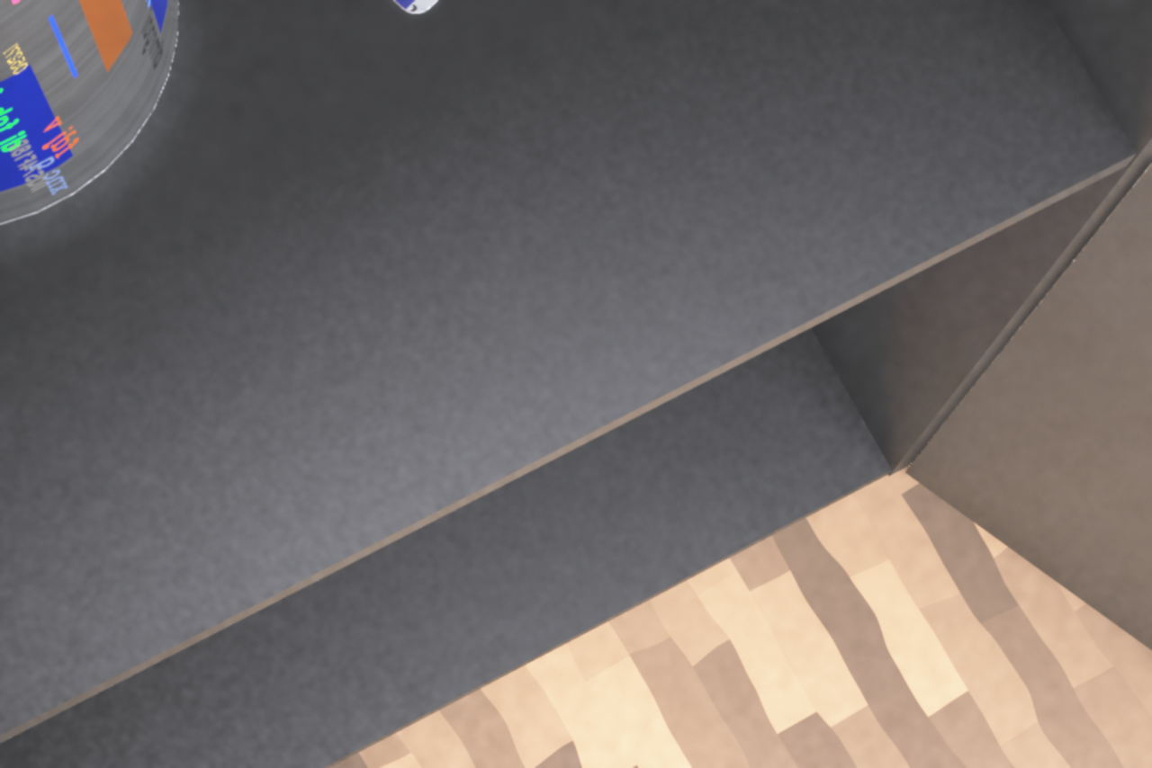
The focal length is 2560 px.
What is the depth value of the spot at pixel x=126, y=309?

16.4 inches

What is the depth value of the spot at pixel x=156, y=155?

16.6 inches

What is the depth value of the spot at pixel x=377, y=147?

16.7 inches

What is the depth value of the spot at pixel x=8, y=64?

14.1 inches

What is the depth value of the spot at pixel x=1115, y=251?

18.7 inches

What is the depth value of the spot at pixel x=391, y=563?

26.4 inches

Depth to the spot at pixel x=102, y=192, please.

16.6 inches

